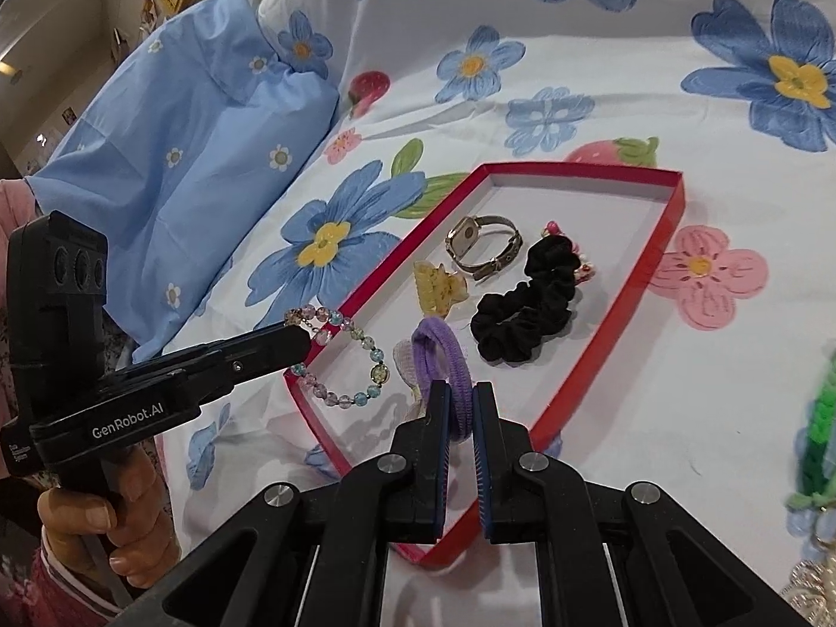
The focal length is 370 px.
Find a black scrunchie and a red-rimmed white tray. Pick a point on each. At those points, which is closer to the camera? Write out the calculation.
Black scrunchie: at (530, 308), depth ≈ 22.3 cm
Red-rimmed white tray: at (600, 343), depth ≈ 17.6 cm
Comparison: 17.6 < 22.3
Closer: red-rimmed white tray
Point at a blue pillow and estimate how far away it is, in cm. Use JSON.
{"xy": [181, 156], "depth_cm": 59.0}
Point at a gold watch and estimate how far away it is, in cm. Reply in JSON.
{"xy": [485, 245], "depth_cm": 30.9}
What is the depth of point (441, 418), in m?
0.100
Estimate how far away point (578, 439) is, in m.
0.168
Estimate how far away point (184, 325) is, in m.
0.503
